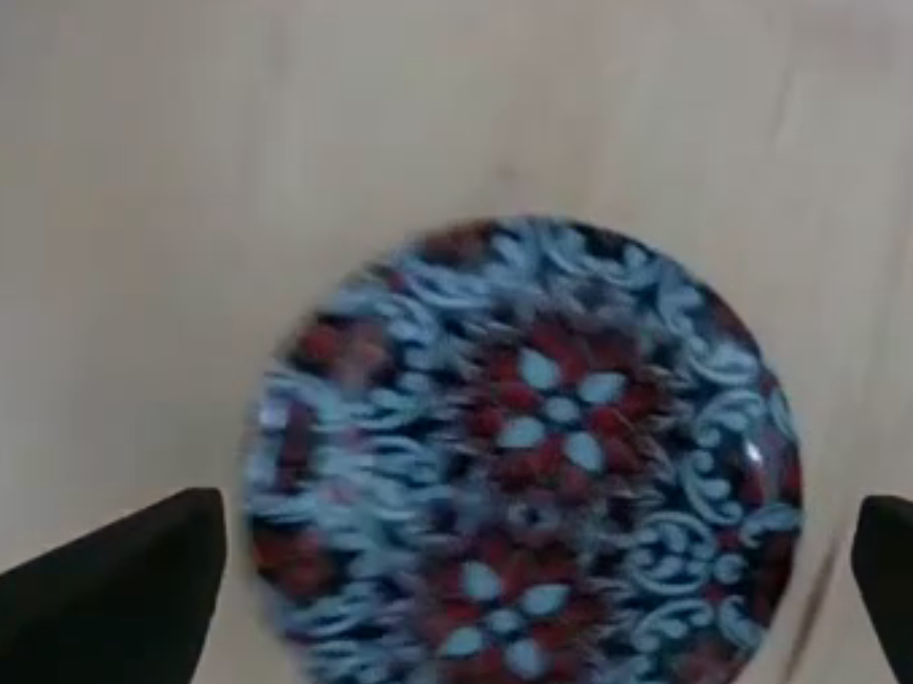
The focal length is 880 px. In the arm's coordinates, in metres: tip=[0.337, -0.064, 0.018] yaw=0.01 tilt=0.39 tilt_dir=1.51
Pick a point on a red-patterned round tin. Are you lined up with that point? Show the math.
Red-patterned round tin: at (518, 491)
Going straight down, the gripper lands at: (535, 529)
Offset right in the image: about -0.004 m
Offset up in the image: about 0.007 m
Image right, in the arm's axes = (cos(yaw), sin(yaw)) = (cos(0.01), sin(0.01)) = (1.000, 0.010)
Image up, in the arm's axes = (-sin(yaw), cos(yaw)) = (-0.010, 1.000)
Move = offset right * image right + offset up * image up = -0.004 * (1.000, 0.010) + 0.007 * (-0.010, 1.000) = (-0.004, 0.007) m
New position = tip + move = (0.337, -0.064) + (-0.004, 0.007) = (0.333, -0.057) m
Length of the move = sqrt((-0.004)^2 + 0.007^2) = 0.008 m
Lined up (within 0.02 m)? 0.008 < 0.02, so yes
